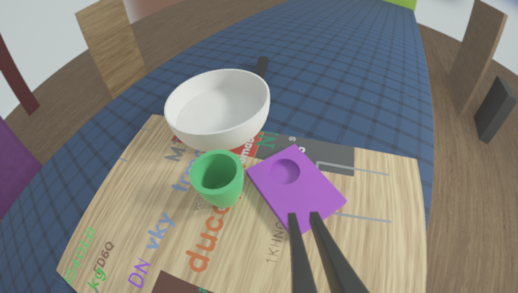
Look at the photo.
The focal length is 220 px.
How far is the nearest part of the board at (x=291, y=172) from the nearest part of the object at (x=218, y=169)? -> 12mm.
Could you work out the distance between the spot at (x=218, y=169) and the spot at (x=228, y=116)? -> 94mm.
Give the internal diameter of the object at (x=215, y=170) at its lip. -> 38mm.
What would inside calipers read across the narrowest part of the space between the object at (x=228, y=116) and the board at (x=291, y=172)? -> 34mm.
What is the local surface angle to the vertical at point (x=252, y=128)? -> 6°.
